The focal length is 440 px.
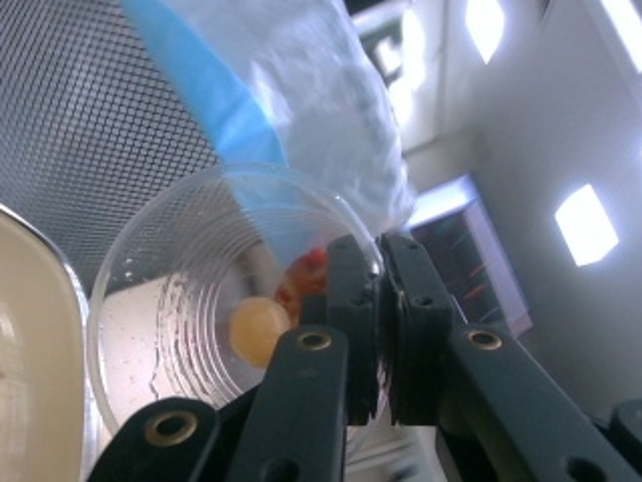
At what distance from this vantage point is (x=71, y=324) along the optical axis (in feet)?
0.572

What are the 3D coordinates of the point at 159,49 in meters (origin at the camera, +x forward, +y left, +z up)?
(0.136, 0.050, 0.060)

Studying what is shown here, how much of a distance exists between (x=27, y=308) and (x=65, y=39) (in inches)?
4.90

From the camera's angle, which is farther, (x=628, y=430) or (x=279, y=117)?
(x=279, y=117)

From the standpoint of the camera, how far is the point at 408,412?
80 millimetres

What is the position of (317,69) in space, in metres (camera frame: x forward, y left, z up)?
(0.154, 0.001, 0.061)

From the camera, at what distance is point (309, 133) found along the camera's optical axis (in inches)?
6.04

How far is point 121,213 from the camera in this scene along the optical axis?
0.243 meters

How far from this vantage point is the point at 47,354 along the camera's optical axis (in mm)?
173

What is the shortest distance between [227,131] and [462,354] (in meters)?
0.099

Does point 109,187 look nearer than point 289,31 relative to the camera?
No

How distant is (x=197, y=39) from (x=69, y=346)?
0.417 ft

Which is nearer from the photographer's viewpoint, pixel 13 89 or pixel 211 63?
pixel 211 63

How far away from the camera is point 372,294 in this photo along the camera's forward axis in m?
0.084

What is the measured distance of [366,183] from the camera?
0.573 feet

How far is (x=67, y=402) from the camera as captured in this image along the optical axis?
172 millimetres

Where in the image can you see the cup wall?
(197, 292)

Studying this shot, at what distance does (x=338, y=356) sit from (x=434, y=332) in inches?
0.73
